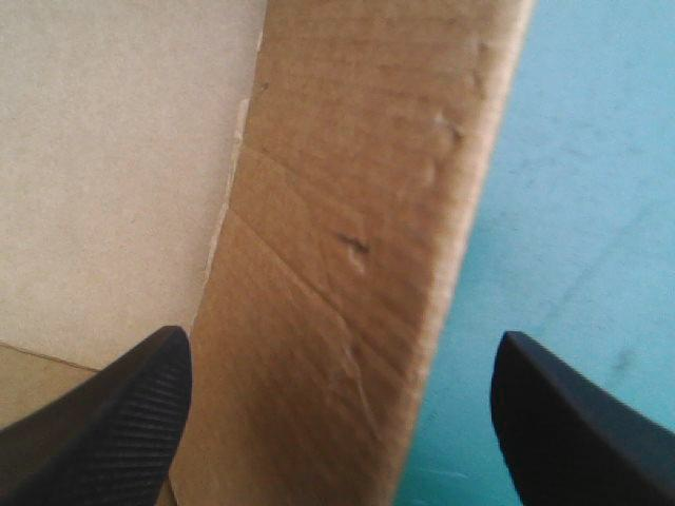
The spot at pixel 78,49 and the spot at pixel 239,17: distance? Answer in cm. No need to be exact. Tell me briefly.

I'd say 6 centimeters.

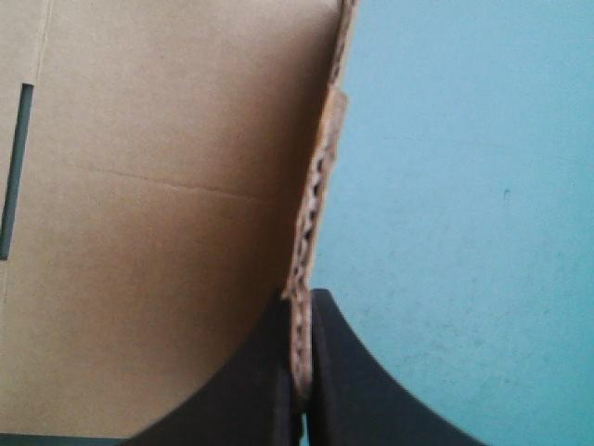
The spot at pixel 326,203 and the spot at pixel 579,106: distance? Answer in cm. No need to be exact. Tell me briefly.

I'd say 13 centimeters.

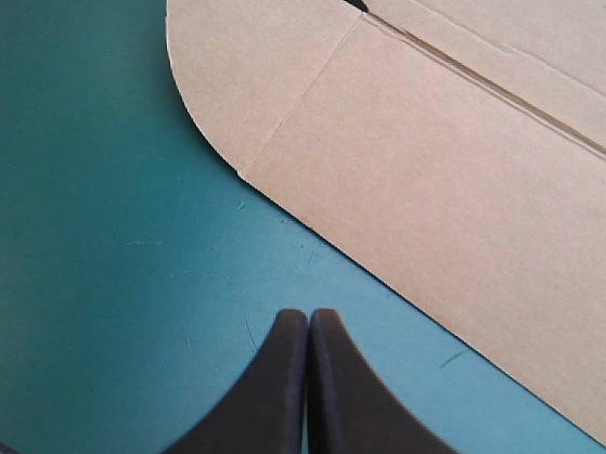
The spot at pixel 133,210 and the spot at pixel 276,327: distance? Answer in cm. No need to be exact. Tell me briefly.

I'd say 15 centimeters.

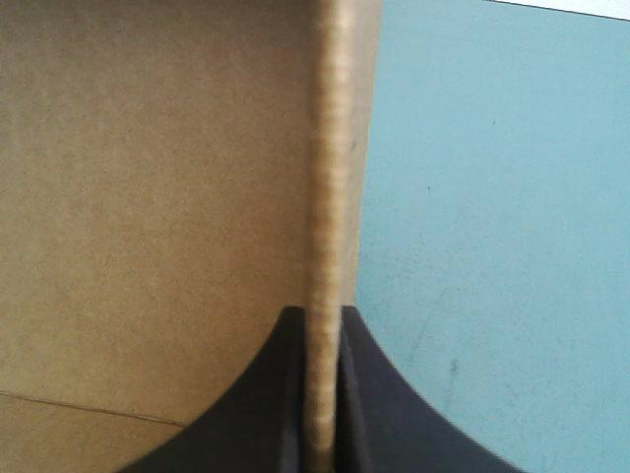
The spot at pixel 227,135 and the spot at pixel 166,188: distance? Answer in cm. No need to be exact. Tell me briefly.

I'd say 3 centimeters.

